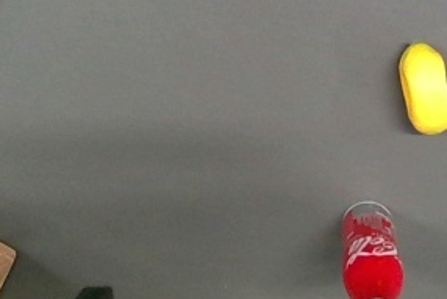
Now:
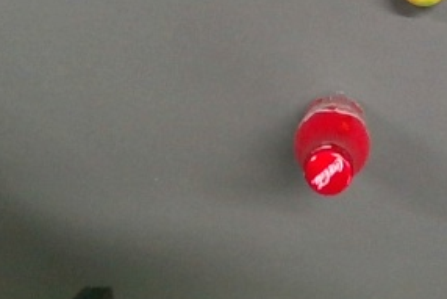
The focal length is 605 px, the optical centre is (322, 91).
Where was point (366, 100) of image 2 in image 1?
[391, 205]
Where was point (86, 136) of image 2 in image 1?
[163, 259]
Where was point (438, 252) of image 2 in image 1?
out of view
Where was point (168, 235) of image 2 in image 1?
out of view
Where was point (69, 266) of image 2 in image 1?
out of view
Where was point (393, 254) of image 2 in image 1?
out of view
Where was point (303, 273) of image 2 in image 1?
out of view
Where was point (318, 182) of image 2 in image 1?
out of view
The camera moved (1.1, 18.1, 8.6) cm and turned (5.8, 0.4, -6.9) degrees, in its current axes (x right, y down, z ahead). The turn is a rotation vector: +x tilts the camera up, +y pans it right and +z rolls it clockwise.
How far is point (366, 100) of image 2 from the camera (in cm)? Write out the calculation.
Match in image 1: (391, 205)
Lens distortion: small
Corrected for the turn = (391, 205) rotated by (-5.8, -0.4, 6.9) degrees = (370, 277)
Disparity in y = 277 - 100 = 177 px
Pixels from centre = 277 - 91 = 186 px
Depth = (focal length · move down - pixels from centre · move ahead) / disparity = (605 · 18.1 - 186 · 8.6) / 177 = (10950.5 - 1599.6) / 177 = 9350.9 / 177 = 52.8 cm
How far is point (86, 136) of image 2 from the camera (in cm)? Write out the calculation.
Match in image 1: (163, 259)
Lens distortion: small
Corrected for the turn = (163, 259) rotated by (-5.8, -0.4, 6.9) degrees = (130, 306)
Disparity in y = 306 - 136 = 170 px
Pixels from centre = 306 - 91 = 215 px
Depth = (focal length · move down - pixels from centre · move ahead) / disparity = (605 · 18.1 - 215 · 8.6) / 170 = (10950.5 - 1849) / 170 = 9101.5 / 170 = 53.5 cm
